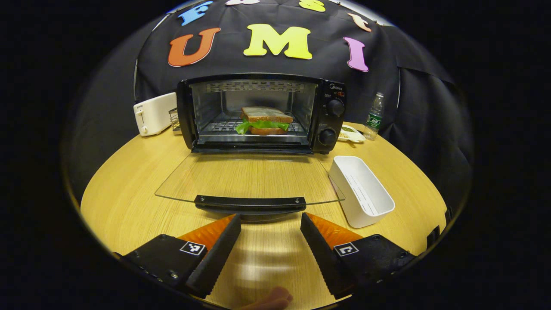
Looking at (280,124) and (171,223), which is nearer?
(171,223)

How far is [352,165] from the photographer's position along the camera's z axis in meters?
0.228

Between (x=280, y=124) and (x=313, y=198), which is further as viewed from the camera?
(x=280, y=124)

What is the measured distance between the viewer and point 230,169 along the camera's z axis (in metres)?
0.252

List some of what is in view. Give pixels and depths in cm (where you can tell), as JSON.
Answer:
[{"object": "white tray", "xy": [362, 189], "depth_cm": 19.8}, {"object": "white toaster", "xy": [154, 113]}, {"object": "water bottle", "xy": [375, 116]}, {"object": "door handle", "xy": [249, 202], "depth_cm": 14.9}, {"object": "small dish", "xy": [351, 133], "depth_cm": 40.8}, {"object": "electric oven", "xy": [262, 113]}]

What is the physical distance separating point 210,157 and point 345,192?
0.272m

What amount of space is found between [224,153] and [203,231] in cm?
23.1

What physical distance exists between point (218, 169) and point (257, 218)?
0.141 metres

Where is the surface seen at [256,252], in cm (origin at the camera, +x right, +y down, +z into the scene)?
(-2.0, 12.5, 12.3)

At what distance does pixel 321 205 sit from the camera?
186mm

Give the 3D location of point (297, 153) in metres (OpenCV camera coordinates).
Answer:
(0.049, -0.011, 0.277)

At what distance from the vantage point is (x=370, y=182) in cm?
18.1

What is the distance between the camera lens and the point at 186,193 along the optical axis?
0.188 m

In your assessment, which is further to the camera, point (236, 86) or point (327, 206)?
point (236, 86)

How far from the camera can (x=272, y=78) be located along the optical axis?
19.2 cm

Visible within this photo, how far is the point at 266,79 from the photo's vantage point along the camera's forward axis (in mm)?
195

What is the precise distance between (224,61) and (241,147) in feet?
1.725

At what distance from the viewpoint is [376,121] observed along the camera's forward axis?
36.3 cm
